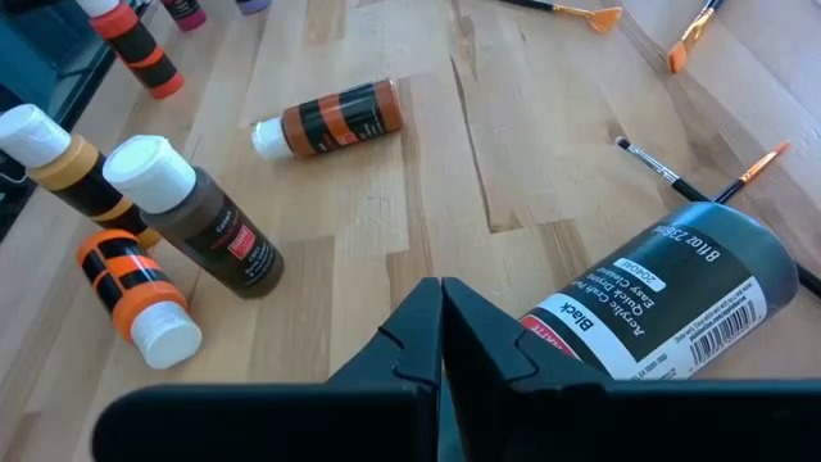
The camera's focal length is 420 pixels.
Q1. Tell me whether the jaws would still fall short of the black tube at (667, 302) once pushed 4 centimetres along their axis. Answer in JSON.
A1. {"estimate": false}

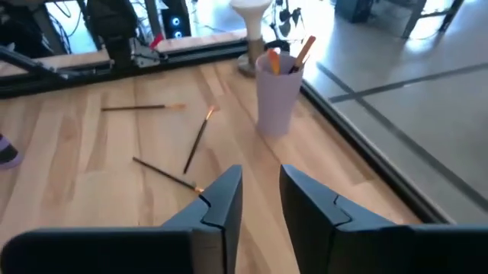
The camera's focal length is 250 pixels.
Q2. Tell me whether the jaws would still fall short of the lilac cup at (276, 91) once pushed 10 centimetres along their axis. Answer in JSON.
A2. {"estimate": true}

